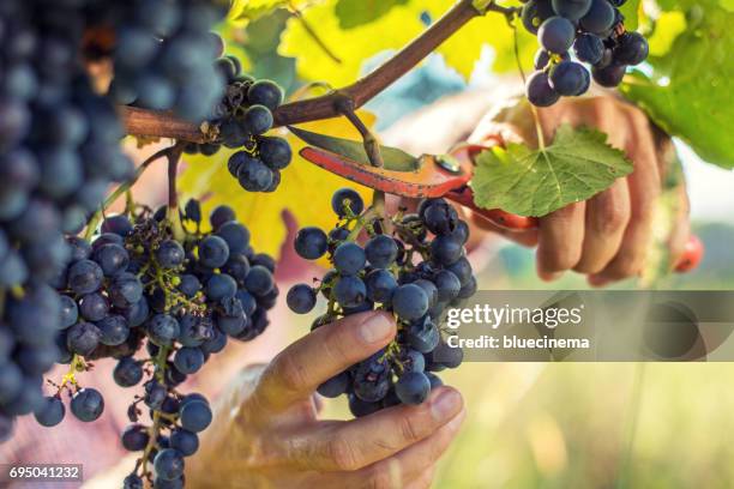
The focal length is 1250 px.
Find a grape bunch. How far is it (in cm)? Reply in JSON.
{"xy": [156, 323], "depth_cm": 50.5}
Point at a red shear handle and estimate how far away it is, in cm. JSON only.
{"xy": [533, 222], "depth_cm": 67.0}
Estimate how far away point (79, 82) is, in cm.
35.6
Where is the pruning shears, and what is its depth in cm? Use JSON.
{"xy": [429, 177], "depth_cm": 54.6}
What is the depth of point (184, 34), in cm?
35.9
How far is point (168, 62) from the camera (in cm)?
35.6
